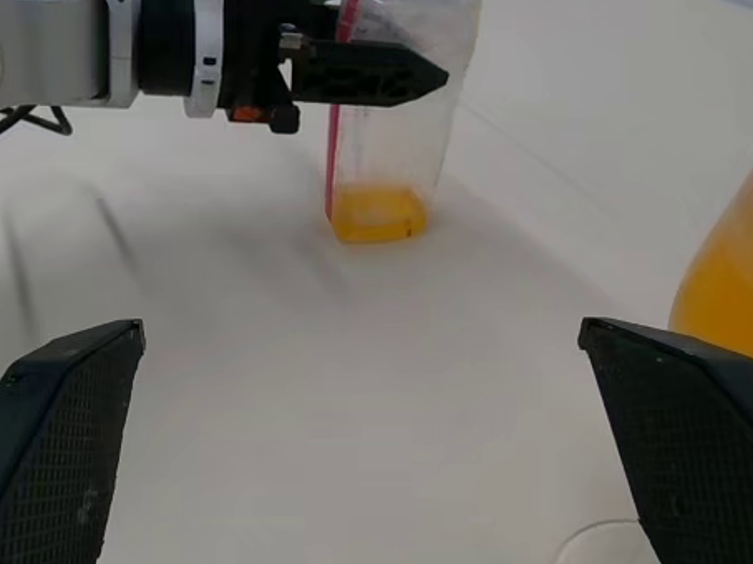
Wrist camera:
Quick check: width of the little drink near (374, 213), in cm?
~3.2 centimetres.
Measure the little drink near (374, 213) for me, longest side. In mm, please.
~52 millimetres.
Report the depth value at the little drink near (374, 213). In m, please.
~0.350 metres.
